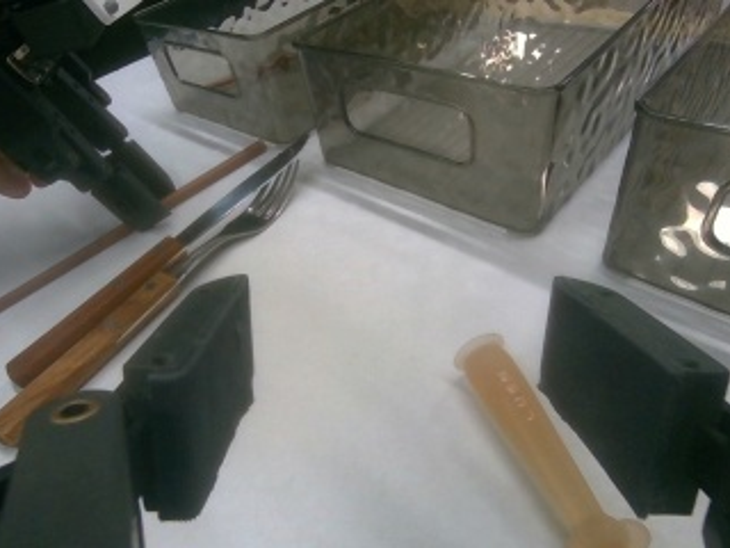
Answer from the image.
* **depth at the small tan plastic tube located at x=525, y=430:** 17 centimeters
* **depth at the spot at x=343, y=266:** 25 centimeters
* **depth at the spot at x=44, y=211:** 33 centimeters
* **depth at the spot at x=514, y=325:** 21 centimeters
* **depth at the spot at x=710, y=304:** 20 centimeters
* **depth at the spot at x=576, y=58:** 37 centimeters
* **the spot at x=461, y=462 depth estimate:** 17 centimeters
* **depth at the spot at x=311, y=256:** 26 centimeters
